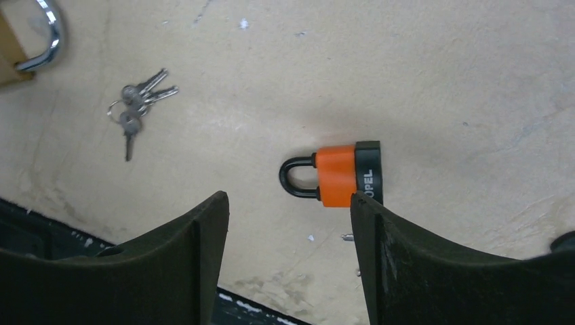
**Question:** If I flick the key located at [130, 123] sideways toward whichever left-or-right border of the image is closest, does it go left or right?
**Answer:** left

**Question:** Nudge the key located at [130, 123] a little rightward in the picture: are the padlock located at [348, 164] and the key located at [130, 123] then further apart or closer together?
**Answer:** closer together

